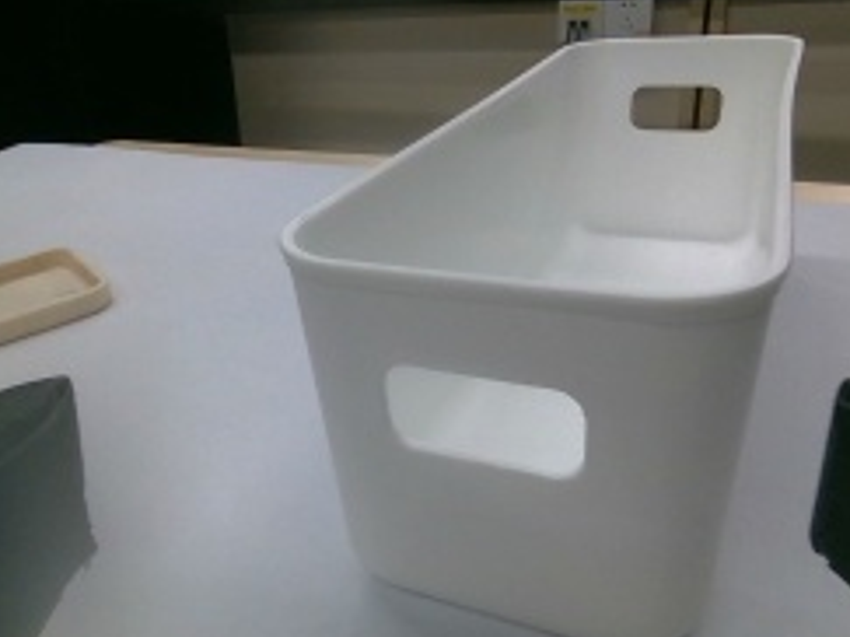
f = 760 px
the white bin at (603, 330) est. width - 8.5 cm
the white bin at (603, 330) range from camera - 12.8 cm
